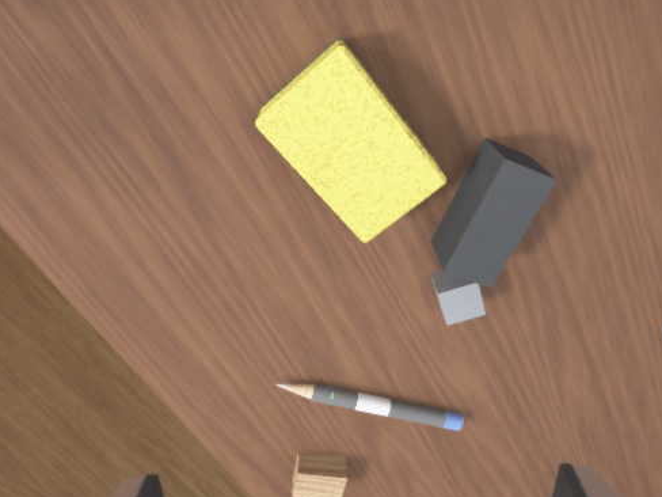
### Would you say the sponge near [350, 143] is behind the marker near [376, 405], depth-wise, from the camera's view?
nope

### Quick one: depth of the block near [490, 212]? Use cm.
approx. 28.0 centimeters

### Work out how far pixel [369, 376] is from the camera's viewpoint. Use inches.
approx. 15.1 inches

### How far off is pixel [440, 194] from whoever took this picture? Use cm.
approx. 31.8 centimeters

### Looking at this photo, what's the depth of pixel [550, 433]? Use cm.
approx. 41.3 centimeters

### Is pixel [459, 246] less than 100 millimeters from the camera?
nope

